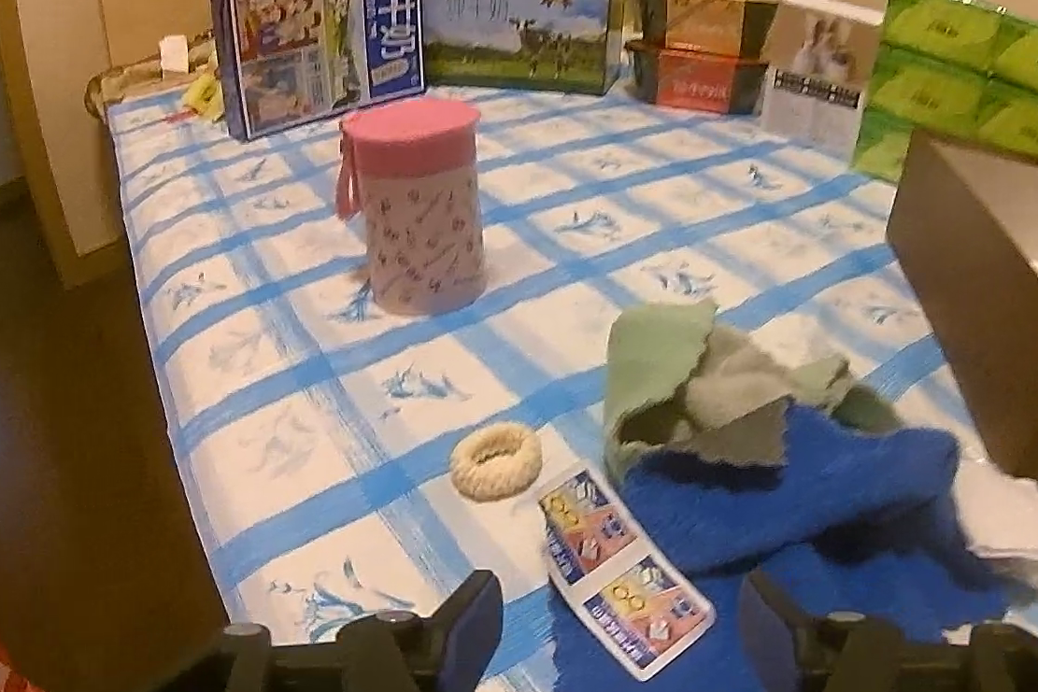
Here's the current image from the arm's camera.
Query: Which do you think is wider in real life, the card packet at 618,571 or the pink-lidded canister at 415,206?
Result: pink-lidded canister
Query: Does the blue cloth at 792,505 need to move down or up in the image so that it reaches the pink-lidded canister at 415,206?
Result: up
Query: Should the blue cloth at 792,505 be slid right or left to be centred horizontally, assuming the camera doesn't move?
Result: left
